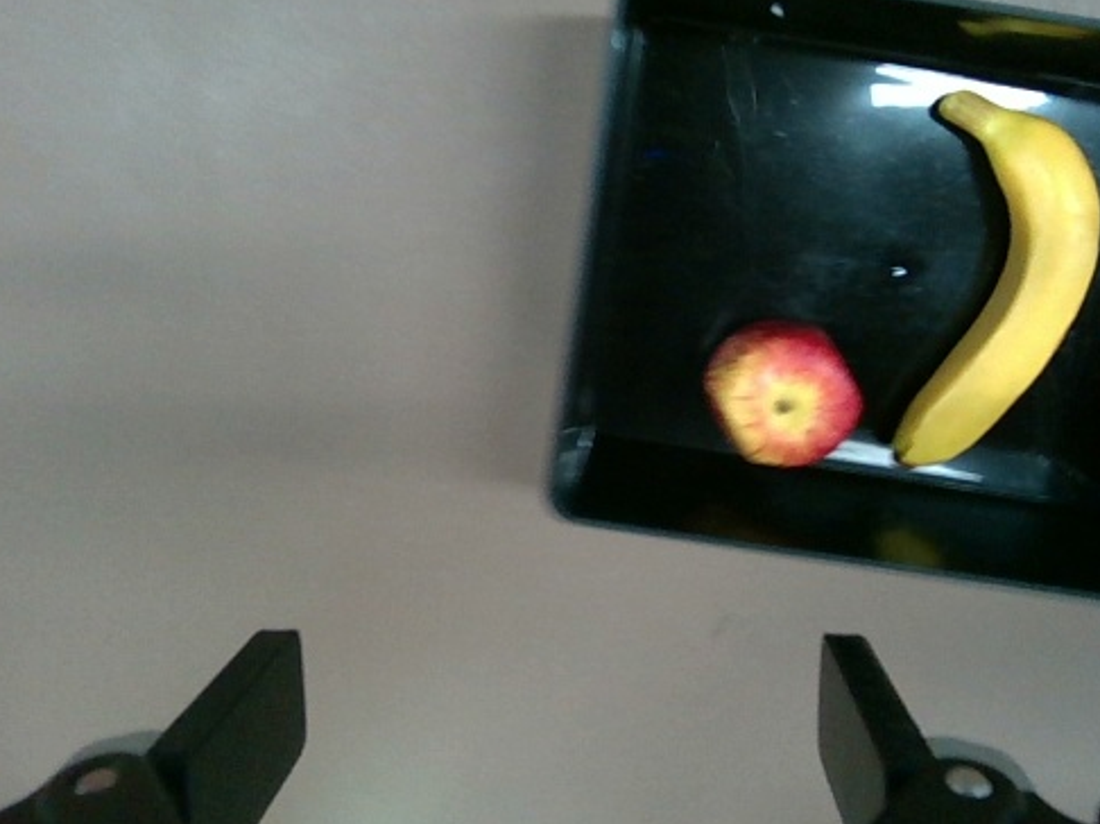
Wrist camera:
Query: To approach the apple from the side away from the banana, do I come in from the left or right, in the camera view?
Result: Left.
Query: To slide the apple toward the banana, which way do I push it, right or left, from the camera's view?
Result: Right.
